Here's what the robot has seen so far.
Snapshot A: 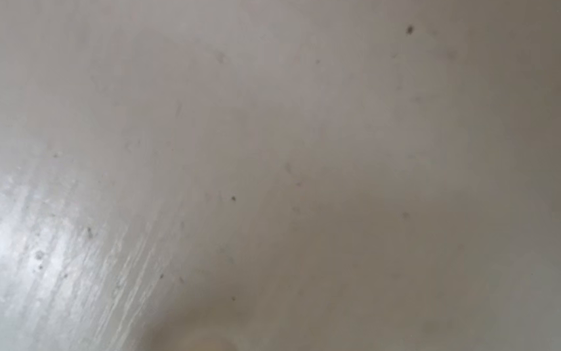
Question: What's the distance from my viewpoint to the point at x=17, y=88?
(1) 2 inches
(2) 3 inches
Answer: (2)

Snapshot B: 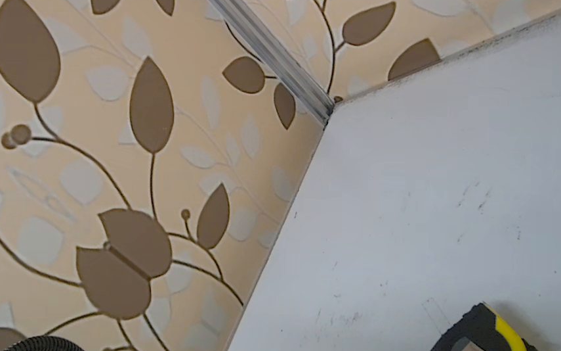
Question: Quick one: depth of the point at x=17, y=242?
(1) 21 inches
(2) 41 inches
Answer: (1)

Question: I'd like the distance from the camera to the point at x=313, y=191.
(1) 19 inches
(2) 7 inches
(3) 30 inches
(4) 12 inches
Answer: (3)

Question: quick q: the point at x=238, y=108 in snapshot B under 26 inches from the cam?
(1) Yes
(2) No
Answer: (2)

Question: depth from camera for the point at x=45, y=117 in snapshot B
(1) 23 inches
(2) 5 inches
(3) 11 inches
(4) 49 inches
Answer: (1)

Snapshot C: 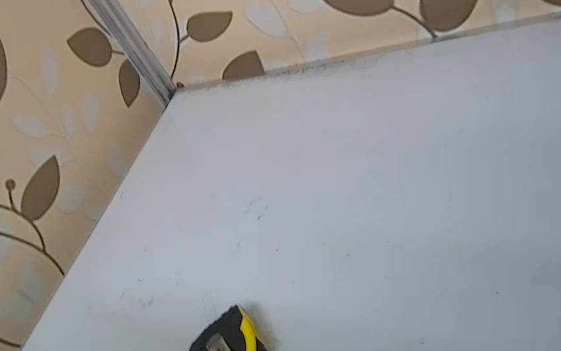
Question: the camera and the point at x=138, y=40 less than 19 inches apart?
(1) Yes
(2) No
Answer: (2)

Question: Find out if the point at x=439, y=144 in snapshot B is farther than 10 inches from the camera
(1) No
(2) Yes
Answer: (2)

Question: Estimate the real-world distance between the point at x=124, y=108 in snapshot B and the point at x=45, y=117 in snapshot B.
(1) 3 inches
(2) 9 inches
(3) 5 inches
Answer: (3)

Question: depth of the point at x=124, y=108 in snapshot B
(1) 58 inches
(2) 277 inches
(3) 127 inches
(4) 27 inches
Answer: (4)

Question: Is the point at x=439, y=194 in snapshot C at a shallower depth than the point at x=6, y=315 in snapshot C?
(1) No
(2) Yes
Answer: (2)

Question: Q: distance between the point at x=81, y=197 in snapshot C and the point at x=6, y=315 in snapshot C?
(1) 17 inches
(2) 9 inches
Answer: (2)

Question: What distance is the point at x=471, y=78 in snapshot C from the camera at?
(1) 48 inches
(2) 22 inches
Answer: (2)

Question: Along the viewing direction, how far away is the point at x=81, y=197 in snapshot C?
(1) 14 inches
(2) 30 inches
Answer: (2)

